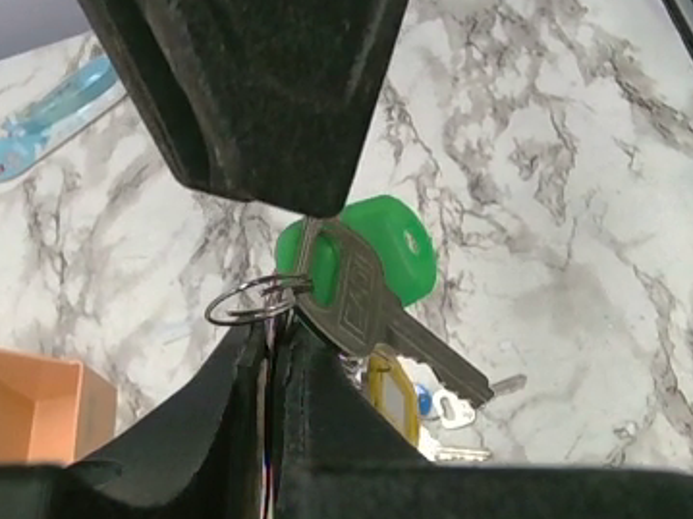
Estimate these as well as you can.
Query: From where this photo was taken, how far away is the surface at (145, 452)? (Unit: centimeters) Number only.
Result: 8.1
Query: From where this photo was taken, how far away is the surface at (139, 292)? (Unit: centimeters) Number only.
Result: 53.3
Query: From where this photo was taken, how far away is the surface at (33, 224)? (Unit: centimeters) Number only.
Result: 59.7
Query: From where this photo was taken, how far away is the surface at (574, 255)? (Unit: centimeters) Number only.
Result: 45.9
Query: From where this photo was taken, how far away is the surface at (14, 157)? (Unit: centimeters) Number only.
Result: 64.5
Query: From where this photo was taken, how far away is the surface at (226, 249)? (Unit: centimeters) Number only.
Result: 53.2
